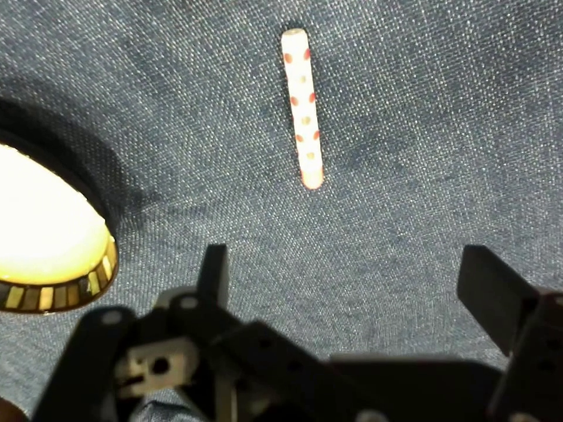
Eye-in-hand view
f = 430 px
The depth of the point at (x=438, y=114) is 329mm.
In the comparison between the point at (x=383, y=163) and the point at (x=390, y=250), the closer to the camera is the point at (x=383, y=163).
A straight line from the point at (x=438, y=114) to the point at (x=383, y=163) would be 56mm long.
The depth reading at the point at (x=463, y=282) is 163mm.
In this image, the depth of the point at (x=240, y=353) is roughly 88mm.
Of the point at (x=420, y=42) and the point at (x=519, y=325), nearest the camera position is the point at (x=519, y=325).
